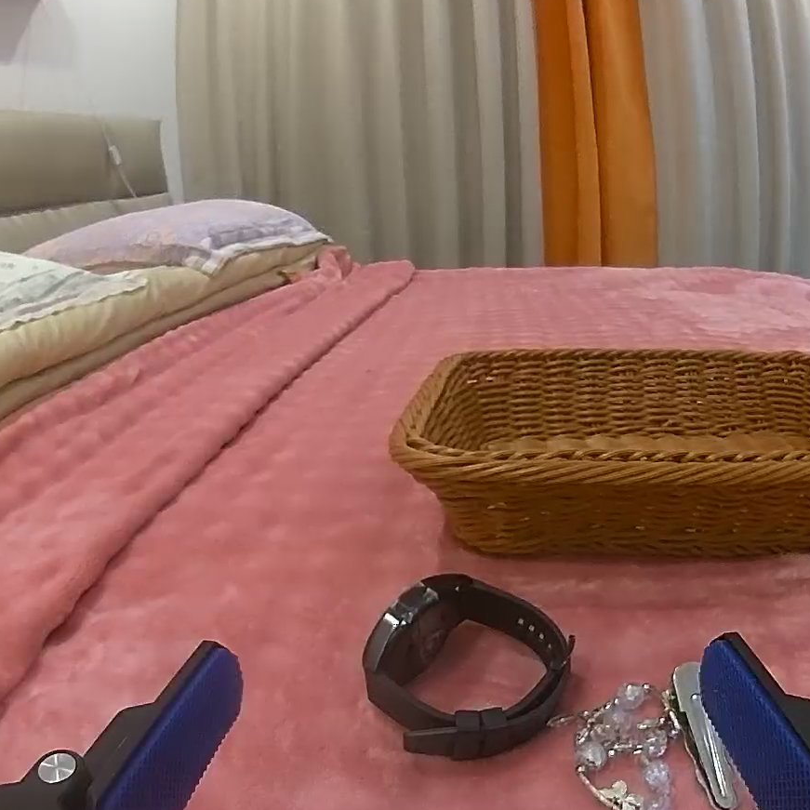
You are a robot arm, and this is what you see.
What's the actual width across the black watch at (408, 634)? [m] That'd be about 0.066 m.
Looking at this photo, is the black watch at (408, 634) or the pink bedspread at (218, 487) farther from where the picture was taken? Looks like the pink bedspread.
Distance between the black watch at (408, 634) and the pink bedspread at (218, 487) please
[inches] approx 8.8 in
